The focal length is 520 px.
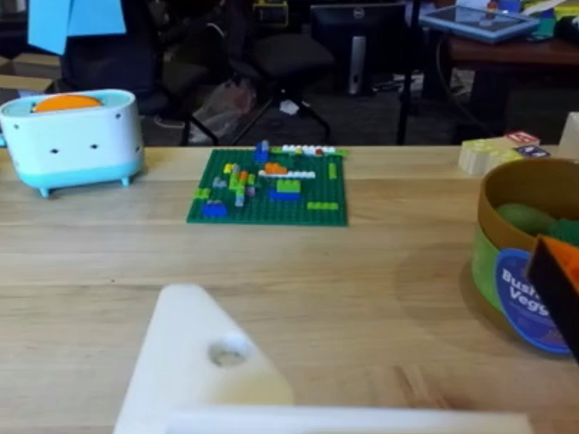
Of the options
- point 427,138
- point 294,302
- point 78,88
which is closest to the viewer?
point 294,302

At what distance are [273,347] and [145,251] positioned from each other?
173 mm

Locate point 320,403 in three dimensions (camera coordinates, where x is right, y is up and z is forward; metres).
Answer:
(0.021, -0.125, 0.349)

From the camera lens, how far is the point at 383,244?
499 mm

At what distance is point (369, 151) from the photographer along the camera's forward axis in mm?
672

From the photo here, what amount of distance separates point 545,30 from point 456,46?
31.0 cm

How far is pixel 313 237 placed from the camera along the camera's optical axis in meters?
0.512

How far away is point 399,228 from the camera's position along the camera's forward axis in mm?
523

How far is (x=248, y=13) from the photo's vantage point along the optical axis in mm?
2421

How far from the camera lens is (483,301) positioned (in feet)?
1.417

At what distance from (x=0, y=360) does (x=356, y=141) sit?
2462mm

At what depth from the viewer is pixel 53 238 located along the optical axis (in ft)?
1.679

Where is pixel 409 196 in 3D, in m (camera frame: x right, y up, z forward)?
(0.132, 0.022, 0.575)

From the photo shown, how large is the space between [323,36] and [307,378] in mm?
2893

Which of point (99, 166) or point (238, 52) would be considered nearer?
point (99, 166)

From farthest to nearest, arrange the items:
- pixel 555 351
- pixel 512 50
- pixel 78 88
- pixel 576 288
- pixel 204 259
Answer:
pixel 78 88 → pixel 512 50 → pixel 204 259 → pixel 555 351 → pixel 576 288

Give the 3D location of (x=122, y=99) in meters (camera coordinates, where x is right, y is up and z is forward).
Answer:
(-0.183, 0.128, 0.574)

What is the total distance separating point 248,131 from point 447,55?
1.473 meters

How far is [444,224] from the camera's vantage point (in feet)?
1.740

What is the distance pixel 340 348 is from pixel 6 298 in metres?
0.281

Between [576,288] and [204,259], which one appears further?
[204,259]

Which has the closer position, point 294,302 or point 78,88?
point 294,302

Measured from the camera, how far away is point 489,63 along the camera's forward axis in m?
1.473
